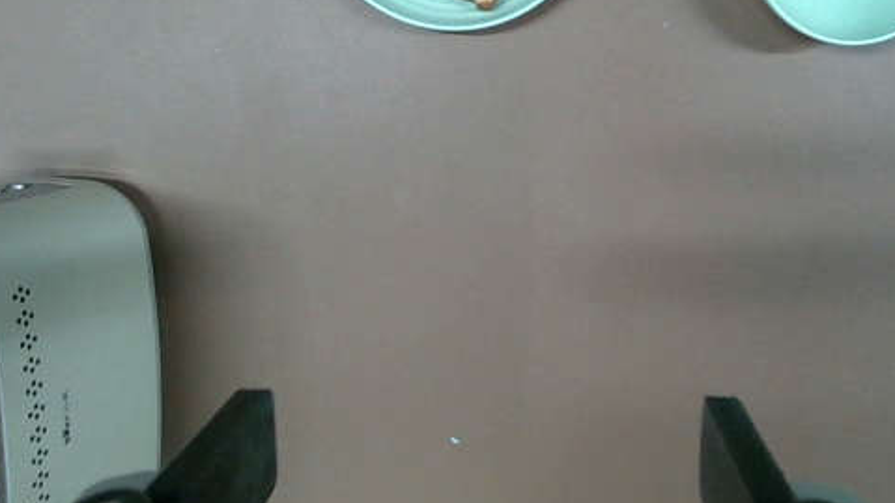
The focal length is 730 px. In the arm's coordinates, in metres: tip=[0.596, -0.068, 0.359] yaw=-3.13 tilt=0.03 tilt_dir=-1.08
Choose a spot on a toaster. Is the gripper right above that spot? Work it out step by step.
Toaster: at (45, 330)
Spot straight below the gripper: (527, 216)
Gap right in the image ≈ -0.267 m
Gap up in the image ≈ -0.041 m
Image right, in the arm's axes = (cos(yaw), sin(yaw)) = (cos(-3.13), sin(-3.13)) = (-1.000, -0.012)
Image up, in the arm's axes = (-sin(yaw), cos(yaw)) = (0.012, -1.000)
Move = gap right · image right + gap up · image up = -0.267 · (-1.000, -0.012) + (-0.041) · (0.012, -1.000) = (0.267, 0.044) m
New position = tip + move = (0.596, -0.068) + (0.267, 0.044) = (0.863, -0.024) m
Length of the move = √(0.267² + 0.044²) = 0.271 m
Lined up (within 0.02 m)? 0.271 ≥ 0.02, so no
